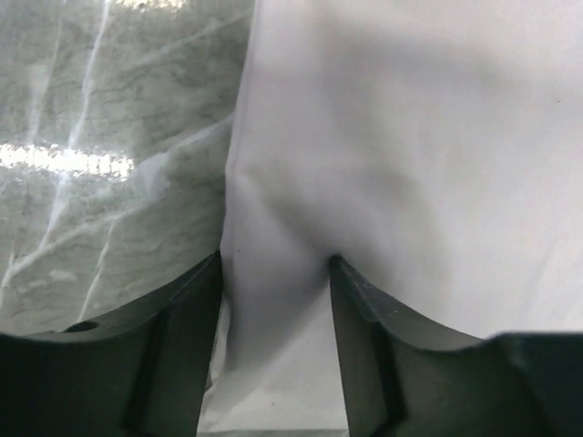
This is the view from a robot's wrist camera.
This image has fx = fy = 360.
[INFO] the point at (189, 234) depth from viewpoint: 14 cm
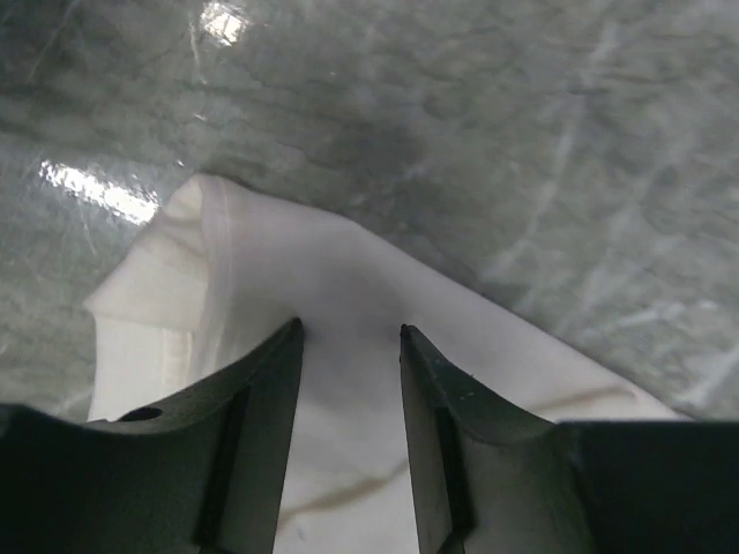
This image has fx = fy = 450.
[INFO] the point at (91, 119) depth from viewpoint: 12 cm
